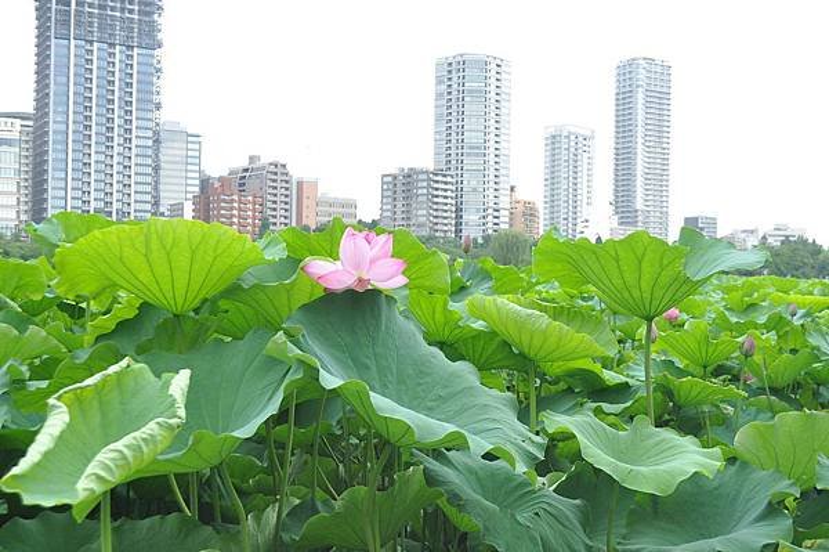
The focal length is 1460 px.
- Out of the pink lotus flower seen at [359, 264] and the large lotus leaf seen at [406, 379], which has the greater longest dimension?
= large lotus leaf
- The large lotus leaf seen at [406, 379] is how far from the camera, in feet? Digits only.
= 9.8
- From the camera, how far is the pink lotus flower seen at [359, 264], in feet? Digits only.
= 9.7
